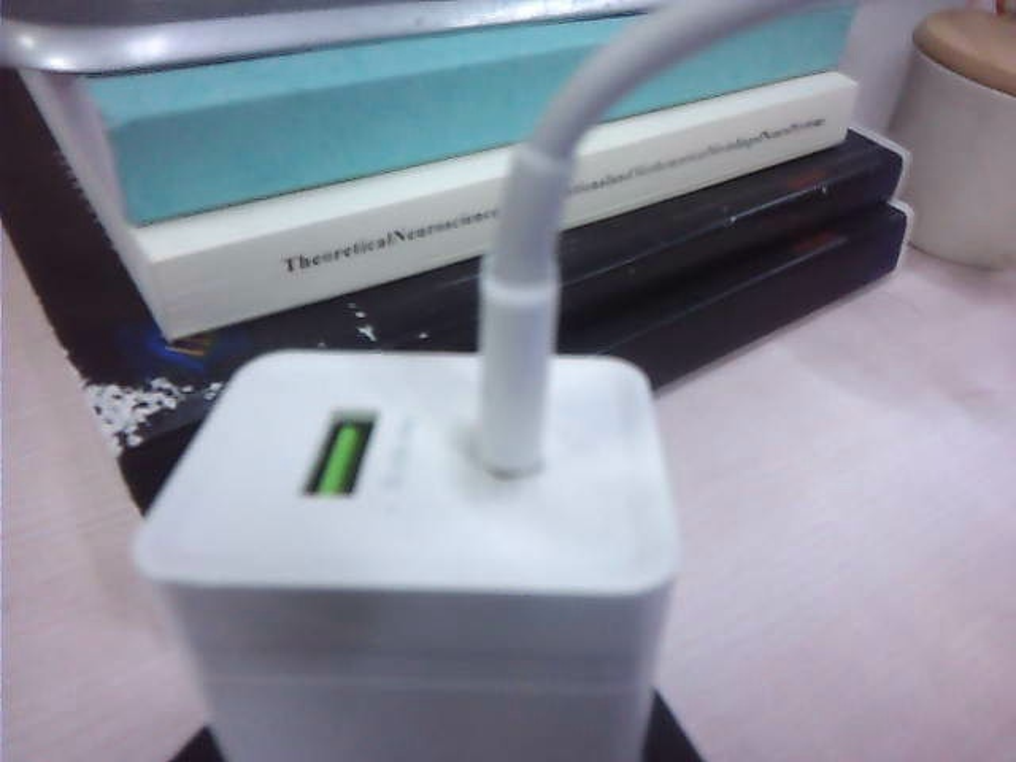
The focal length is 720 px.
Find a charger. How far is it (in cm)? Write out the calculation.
Pixel: (419, 540)
Edge pixels: (135, 557), (677, 557)
Size in pixels = 677 − 135 = 542 px
Real size ≈ 4.7 cm
Distance = focal length × real size ÷ size in pixels = 720 × 4.7 ÷ 542 = 6.2 cm
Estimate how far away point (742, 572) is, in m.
0.184
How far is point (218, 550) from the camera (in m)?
0.063
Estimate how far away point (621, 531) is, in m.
0.065
